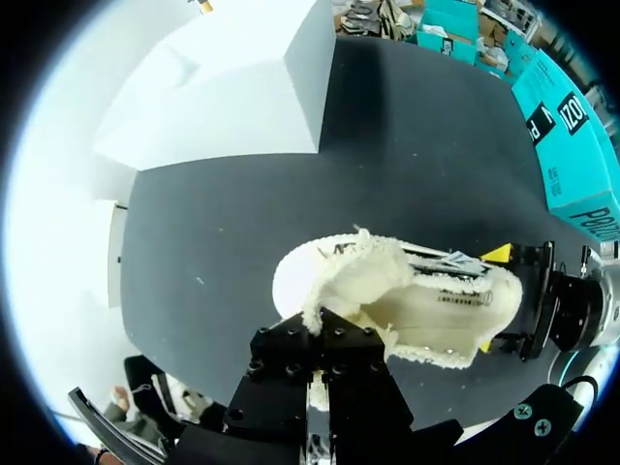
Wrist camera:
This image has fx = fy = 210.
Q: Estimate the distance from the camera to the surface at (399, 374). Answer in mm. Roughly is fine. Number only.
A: 188
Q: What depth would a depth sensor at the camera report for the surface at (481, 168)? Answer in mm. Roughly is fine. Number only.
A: 192
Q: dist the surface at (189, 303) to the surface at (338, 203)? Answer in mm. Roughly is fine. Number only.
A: 245
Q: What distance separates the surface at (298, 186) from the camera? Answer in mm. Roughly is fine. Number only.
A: 229
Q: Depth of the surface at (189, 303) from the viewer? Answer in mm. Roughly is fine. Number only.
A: 242
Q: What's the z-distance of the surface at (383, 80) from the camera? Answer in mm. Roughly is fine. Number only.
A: 226
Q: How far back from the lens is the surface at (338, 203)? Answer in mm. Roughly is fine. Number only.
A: 219
